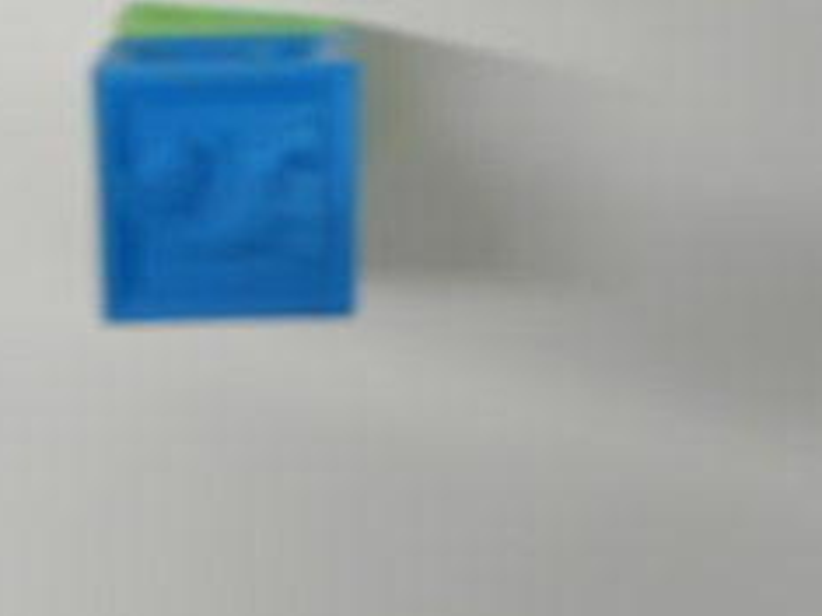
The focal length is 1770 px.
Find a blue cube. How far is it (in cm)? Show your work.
Pixel: (225, 134)
Opposite edges: (225, 36), (234, 316)
Size in the image = √((234 - 225)² + (316 - 36)²) = 280 px
Real size ≈ 6.2 cm
Depth = focal length · real size / size in the image = 1770 · 6.2 / 280 = 39.2 cm
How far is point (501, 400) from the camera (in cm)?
47.3
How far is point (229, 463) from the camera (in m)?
0.48
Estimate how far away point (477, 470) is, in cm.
47.8
